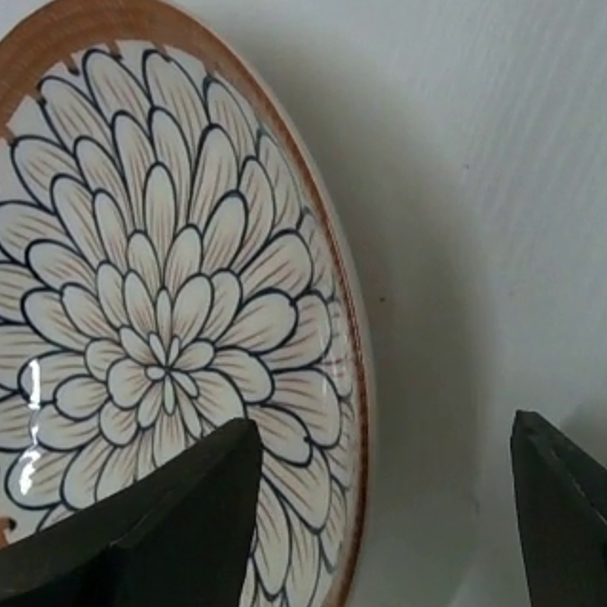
Q: What is the forward (approach-axis) distance from the jaw tips to the plate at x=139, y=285 in centimetres?
A: 8.3
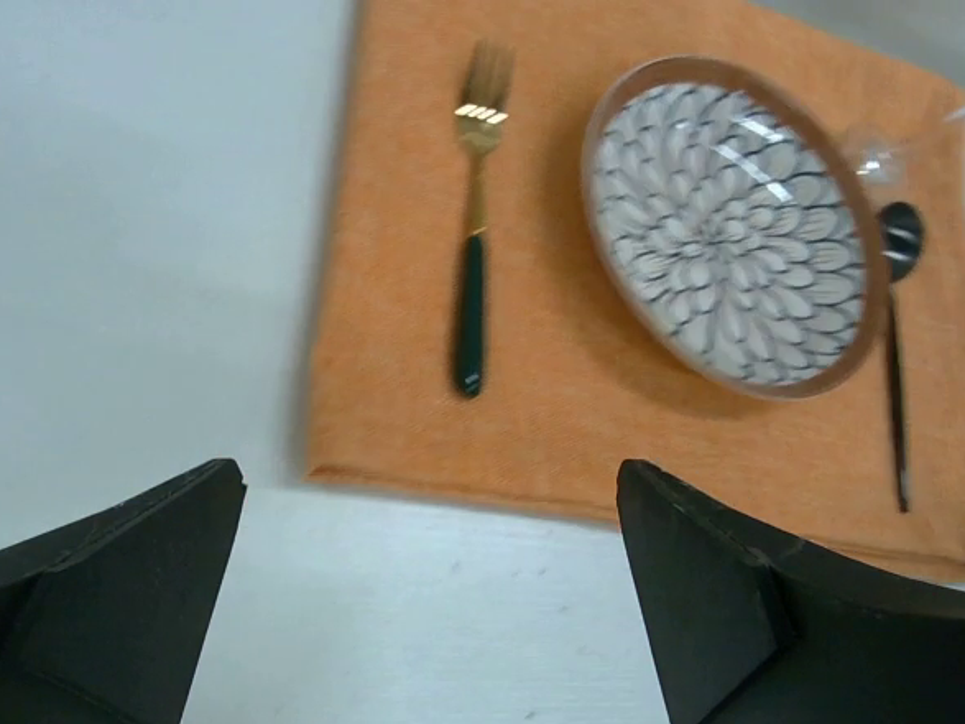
Q: What is the forward (approach-axis) distance from the jaw tips to the plate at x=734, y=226 in centimetres?
A: 24.2
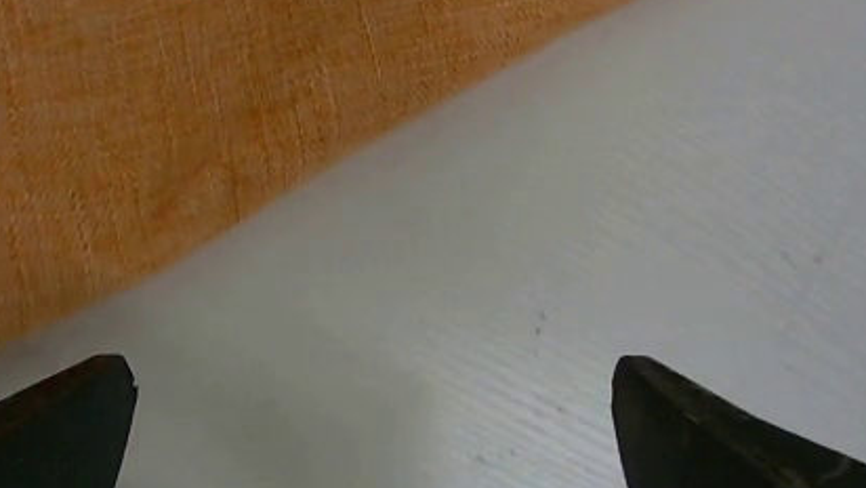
Q: What is the forward (approach-axis) distance from the jaw tips to the cloth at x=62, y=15 in centimetres?
A: 11.0
